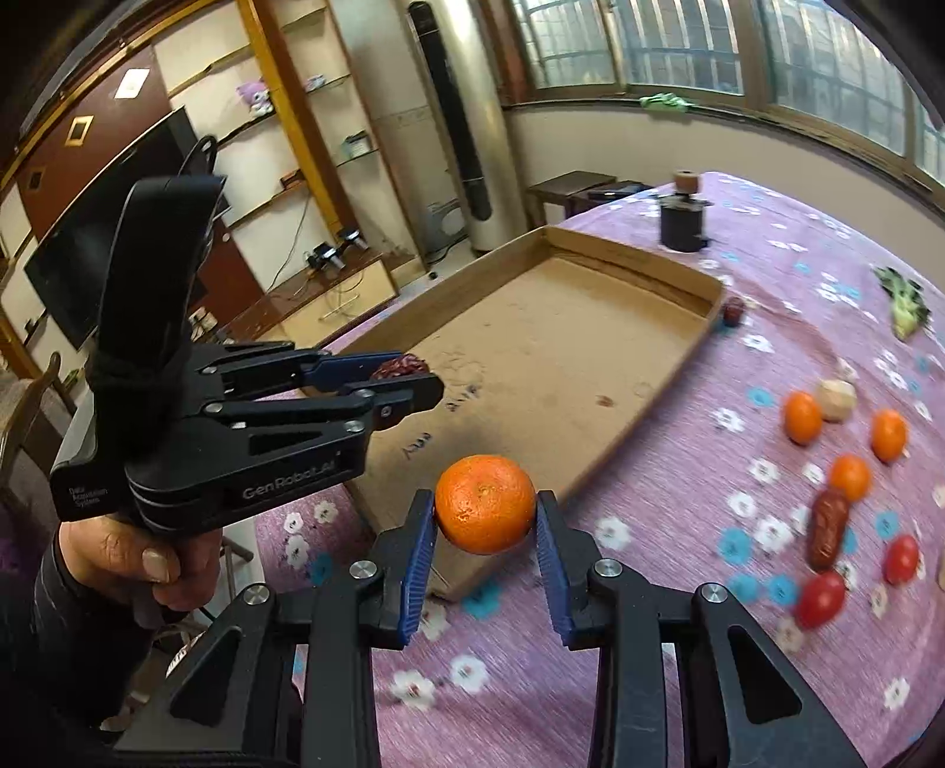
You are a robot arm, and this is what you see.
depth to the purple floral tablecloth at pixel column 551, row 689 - 133 millimetres
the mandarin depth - 104 millimetres
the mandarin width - 31 millimetres
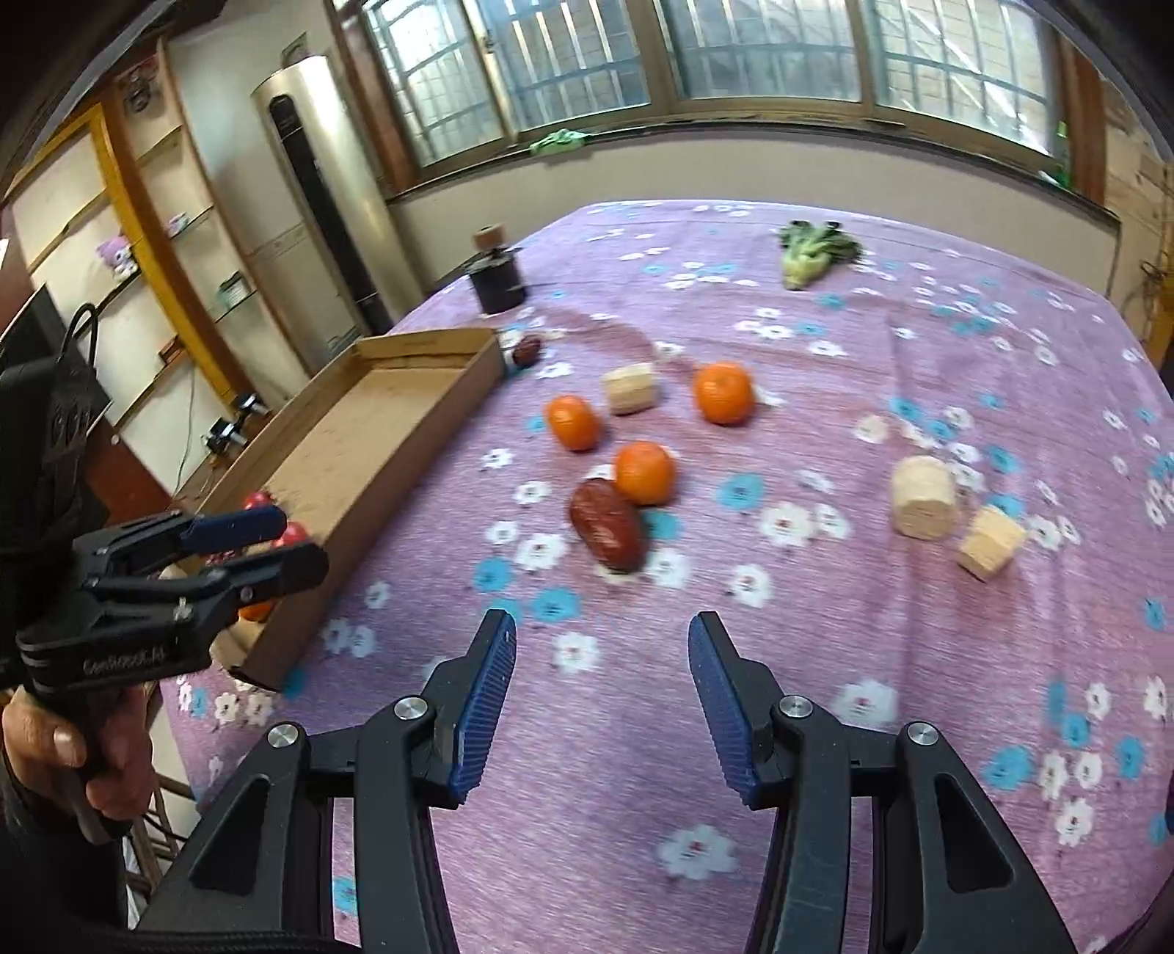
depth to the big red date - 203 millimetres
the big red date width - 30 millimetres
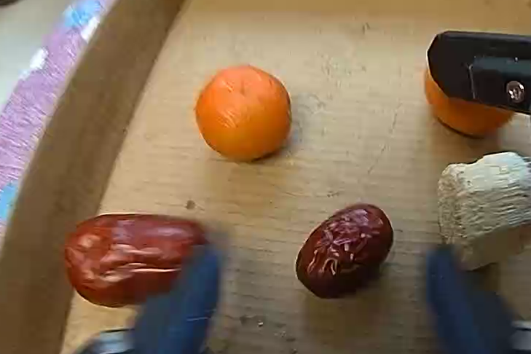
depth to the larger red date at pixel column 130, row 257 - 118 millimetres
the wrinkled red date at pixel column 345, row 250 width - 32 millimetres
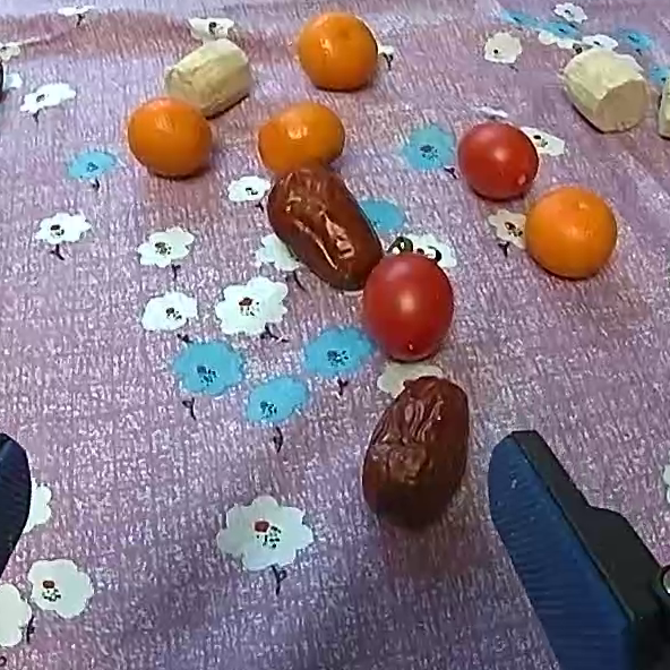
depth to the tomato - 204 millimetres
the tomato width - 29 millimetres
